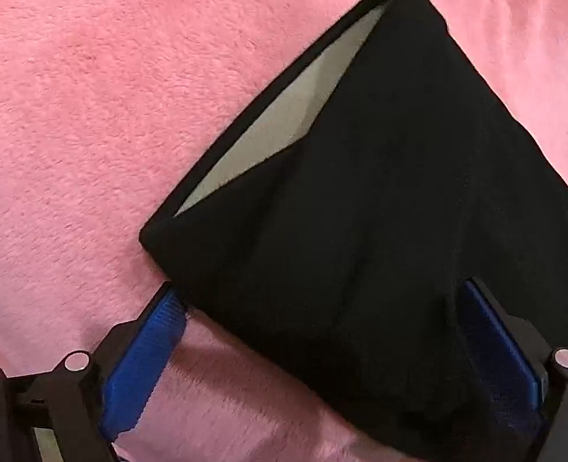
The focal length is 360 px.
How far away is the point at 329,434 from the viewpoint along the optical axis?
5.07 inches

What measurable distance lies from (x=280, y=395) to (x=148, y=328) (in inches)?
2.25

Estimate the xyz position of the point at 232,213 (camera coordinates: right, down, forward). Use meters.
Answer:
(-0.017, -0.006, 0.120)

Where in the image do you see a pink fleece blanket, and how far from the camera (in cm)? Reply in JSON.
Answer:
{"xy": [88, 57], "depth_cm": 11.7}

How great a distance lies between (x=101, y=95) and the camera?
0.385 feet

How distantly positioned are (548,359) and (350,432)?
9.0 cm

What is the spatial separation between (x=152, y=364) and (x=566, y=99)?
52.2cm

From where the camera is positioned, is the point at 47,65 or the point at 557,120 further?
the point at 557,120

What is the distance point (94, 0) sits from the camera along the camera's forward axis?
12.0cm

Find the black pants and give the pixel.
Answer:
(380, 203)

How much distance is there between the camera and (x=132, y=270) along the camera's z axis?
0.379 ft

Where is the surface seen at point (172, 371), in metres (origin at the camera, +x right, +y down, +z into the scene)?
(-0.038, 0.048, 0.114)

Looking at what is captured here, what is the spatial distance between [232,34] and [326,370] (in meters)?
0.143

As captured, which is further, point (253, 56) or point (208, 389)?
point (253, 56)

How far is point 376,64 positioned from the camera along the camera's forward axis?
0.454ft

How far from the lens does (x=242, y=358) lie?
0.402 ft

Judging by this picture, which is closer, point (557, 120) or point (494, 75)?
point (494, 75)

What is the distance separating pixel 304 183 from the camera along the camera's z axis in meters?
0.123

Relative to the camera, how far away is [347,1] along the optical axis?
0.635 feet
